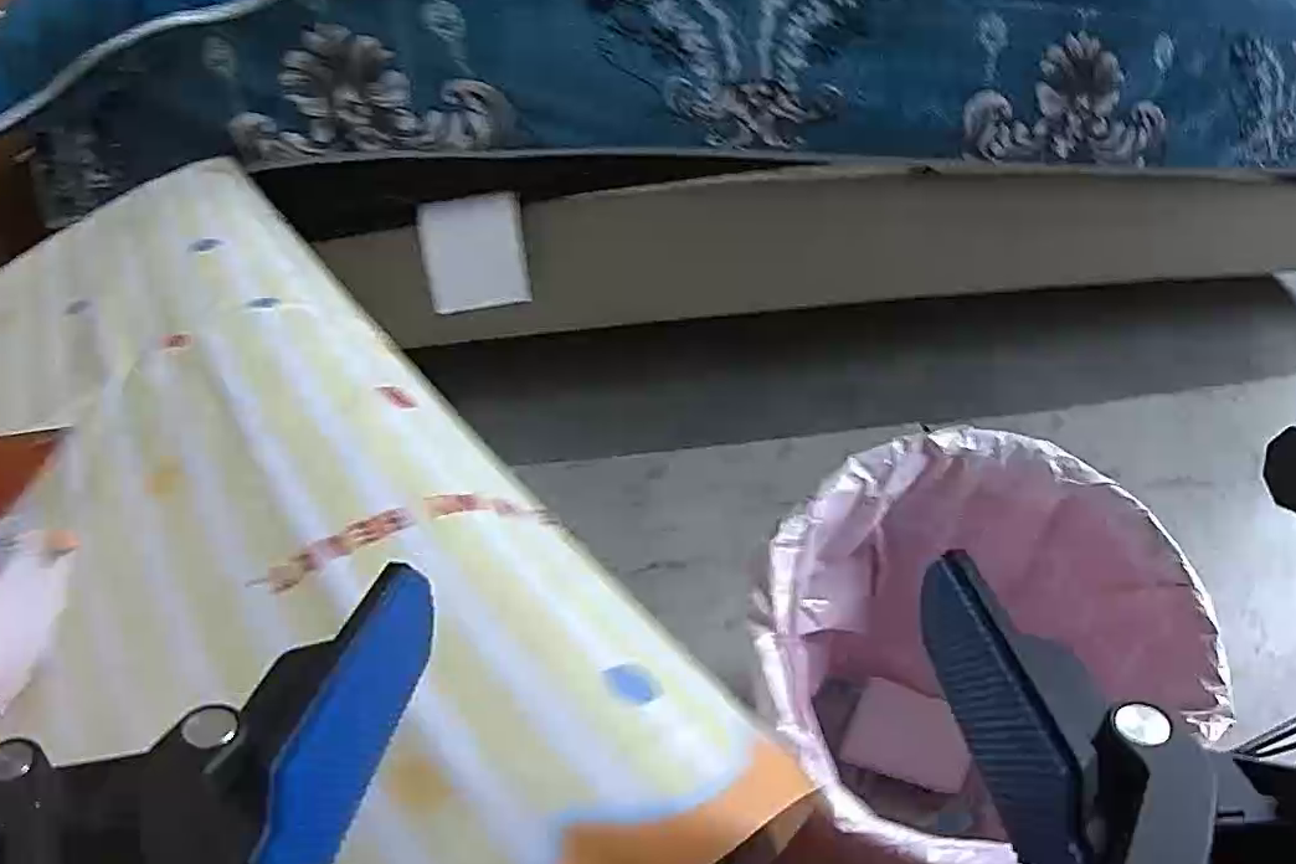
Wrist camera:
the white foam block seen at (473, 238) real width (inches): 3
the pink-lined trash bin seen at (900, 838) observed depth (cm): 27
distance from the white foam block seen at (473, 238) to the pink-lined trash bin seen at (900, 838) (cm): 52
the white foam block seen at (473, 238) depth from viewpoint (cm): 60
